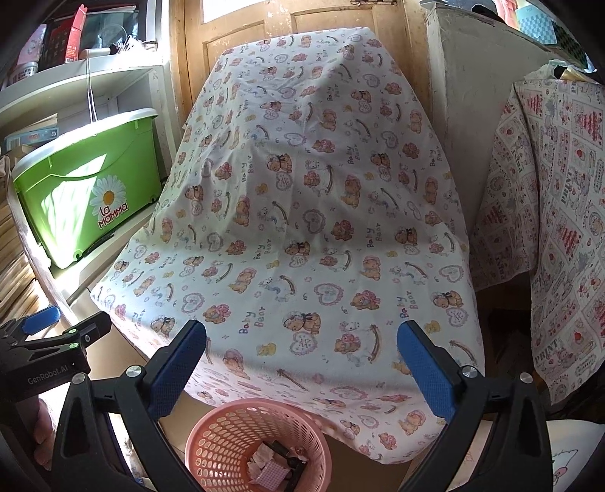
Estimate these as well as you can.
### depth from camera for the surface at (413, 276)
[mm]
Around 270 millimeters

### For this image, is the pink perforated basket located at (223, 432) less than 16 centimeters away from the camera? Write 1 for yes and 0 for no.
0

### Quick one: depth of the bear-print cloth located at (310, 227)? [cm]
Around 34.3 centimeters

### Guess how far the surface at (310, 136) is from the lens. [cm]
Around 31.9 centimeters

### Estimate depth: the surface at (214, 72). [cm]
Around 41.5 centimeters

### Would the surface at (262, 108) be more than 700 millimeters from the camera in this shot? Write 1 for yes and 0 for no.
0

